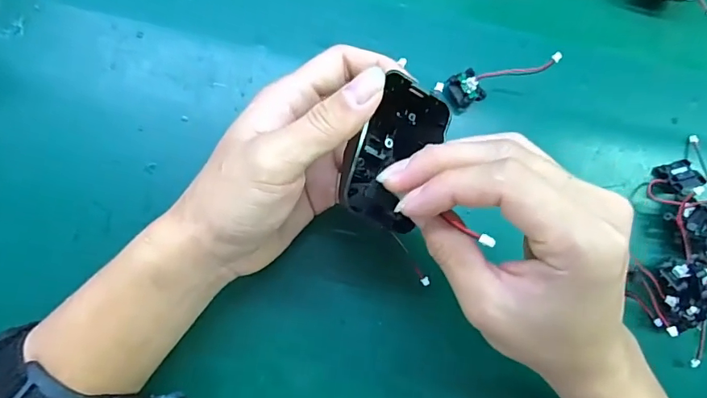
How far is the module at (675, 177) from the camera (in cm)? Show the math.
Endpoints: (651, 184), (704, 175)
Real size ≈ 3.5 cm
Apparent size = √((704 − 651)² + (184 − 175)²) = 54 px
Focal length ≈ 480 px
Depth = focal length × real size ÷ apparent size = 480 × 3.5 ÷ 54 = 31.1 cm
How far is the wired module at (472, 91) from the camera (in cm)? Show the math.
Endpoints: (450, 106), (560, 51)
Real size ≈ 7.7 cm
Apparent size = √((560 − 450)² + (106 − 51)²) = 123 px
Depth = focal length × real size ÷ apparent size = 480 × 7.7 ÷ 123 = 30.0 cm
